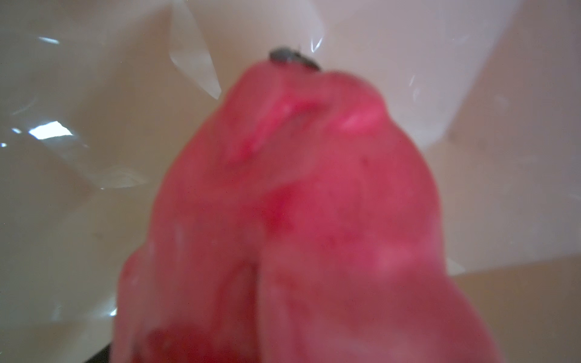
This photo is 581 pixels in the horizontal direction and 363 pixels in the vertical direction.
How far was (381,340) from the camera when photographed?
0.070m

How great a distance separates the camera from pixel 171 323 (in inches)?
2.98

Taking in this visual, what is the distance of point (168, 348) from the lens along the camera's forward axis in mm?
68

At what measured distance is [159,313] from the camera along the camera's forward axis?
0.070m

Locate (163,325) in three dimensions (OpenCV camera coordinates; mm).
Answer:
(-42, 45, 68)

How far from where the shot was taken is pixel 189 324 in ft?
0.235

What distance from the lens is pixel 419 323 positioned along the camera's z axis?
78 mm

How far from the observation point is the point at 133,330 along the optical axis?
0.213 feet

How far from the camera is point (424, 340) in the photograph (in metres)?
0.063

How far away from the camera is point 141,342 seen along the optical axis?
6.4 cm

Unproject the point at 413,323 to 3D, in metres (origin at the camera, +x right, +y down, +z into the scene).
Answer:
(0.042, 0.045, 0.069)
